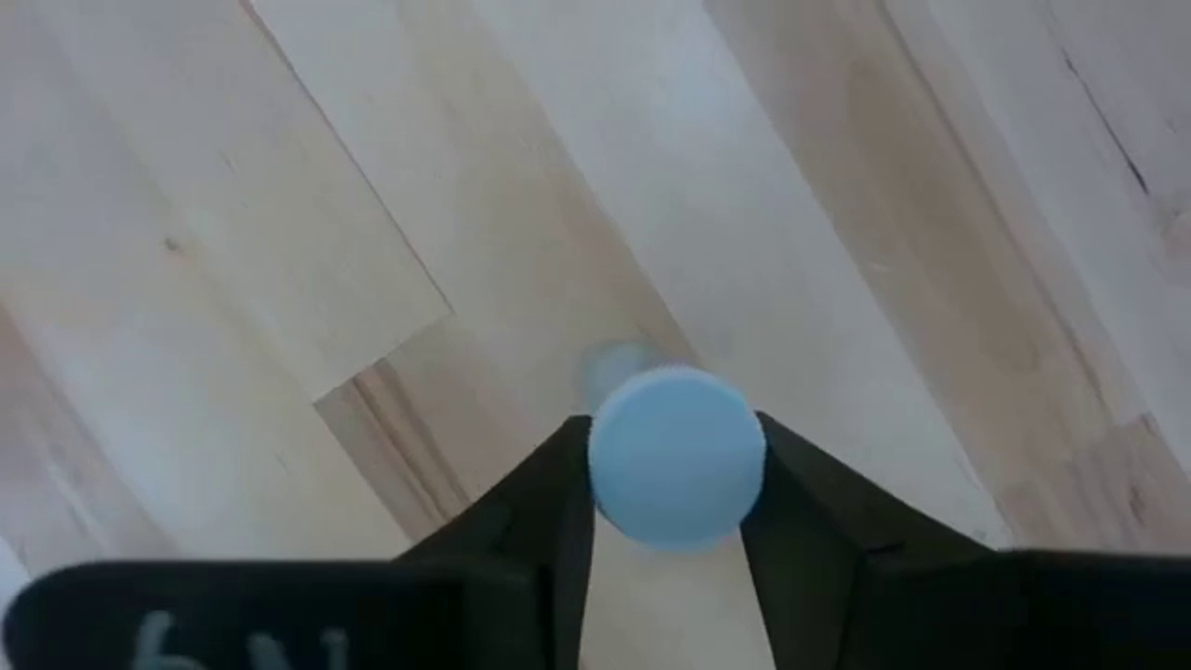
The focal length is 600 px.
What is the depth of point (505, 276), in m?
0.14
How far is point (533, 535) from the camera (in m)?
0.06
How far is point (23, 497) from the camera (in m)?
0.16
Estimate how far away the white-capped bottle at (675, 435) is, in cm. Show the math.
Actual size ≈ 2.7 cm
Edge pixels: (675, 363), (675, 549)
Apparent size = 549 - 363 = 186 px
Depth = focal length * actual size / apparent size = 600 * 2.7 / 186 = 8.7 cm
